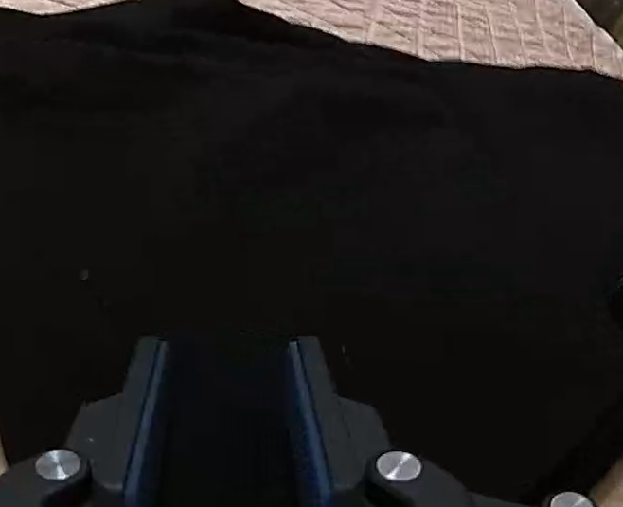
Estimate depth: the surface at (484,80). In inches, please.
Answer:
The surface at (484,80) sits about 11.6 in away.
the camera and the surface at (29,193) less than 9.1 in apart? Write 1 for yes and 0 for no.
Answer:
1
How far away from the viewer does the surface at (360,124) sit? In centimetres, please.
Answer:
Close to 21.5 cm.
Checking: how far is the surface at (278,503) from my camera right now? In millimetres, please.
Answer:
Approximately 121 mm.
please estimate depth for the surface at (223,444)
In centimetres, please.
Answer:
I'd say 12.6 cm.
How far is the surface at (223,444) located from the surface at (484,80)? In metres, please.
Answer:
About 0.243 m, straight-line.
